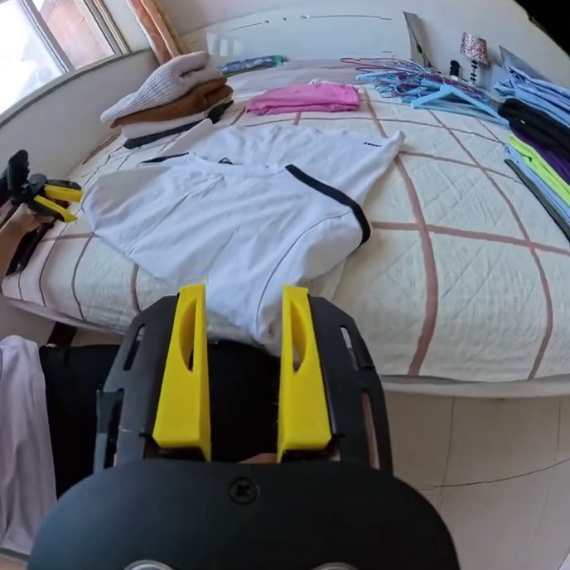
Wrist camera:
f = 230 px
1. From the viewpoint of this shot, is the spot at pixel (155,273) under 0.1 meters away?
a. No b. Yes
a
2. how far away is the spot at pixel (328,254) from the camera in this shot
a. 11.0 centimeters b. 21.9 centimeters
b
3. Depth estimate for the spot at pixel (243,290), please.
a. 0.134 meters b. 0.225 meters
b
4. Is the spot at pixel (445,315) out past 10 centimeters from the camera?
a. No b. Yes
b
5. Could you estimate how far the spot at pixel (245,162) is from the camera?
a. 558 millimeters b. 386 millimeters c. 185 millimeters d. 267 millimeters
b
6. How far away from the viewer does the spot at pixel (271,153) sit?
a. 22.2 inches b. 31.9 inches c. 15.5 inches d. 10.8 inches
c
